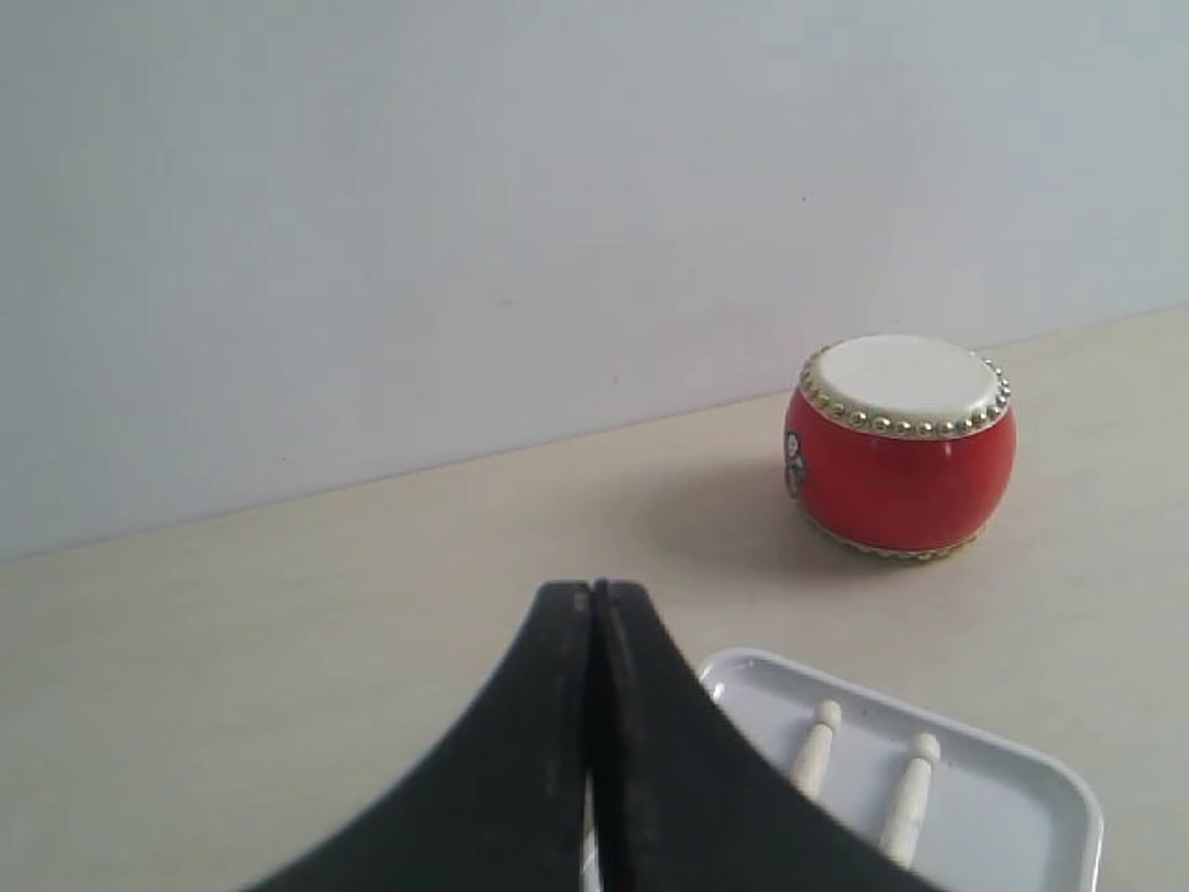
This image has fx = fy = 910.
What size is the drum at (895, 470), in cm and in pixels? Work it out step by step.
True span ≈ 14.5 cm
Edge pixels: (885, 555), (912, 337)
Apparent span = √((912 - 885)² + (555 - 337)²) = 220 px
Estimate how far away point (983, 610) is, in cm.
53.7
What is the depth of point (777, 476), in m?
0.67
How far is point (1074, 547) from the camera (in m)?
0.58
